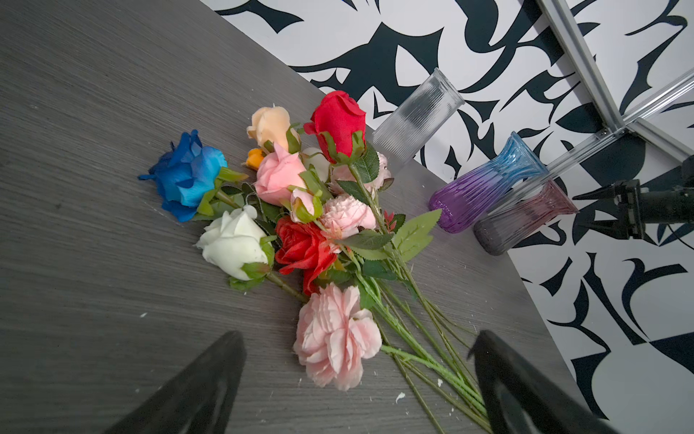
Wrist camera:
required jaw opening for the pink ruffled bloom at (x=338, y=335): 7 cm
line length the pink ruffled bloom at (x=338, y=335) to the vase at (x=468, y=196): 43 cm
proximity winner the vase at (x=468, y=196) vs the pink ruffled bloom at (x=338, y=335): the pink ruffled bloom
